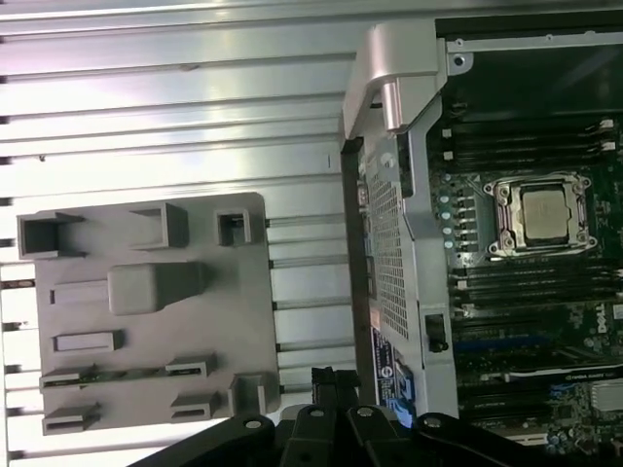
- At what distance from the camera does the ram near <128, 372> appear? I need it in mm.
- Close to 353 millimeters.
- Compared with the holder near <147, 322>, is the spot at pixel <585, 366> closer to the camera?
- Yep.
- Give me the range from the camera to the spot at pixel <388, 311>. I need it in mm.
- Maybe 276 millimeters.
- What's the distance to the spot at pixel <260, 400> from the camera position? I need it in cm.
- Looks like 32.0 centimeters.
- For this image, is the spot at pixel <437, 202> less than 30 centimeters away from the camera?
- Nope.
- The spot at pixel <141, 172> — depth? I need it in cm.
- The spot at pixel <141, 172> sits about 37.0 centimeters away.
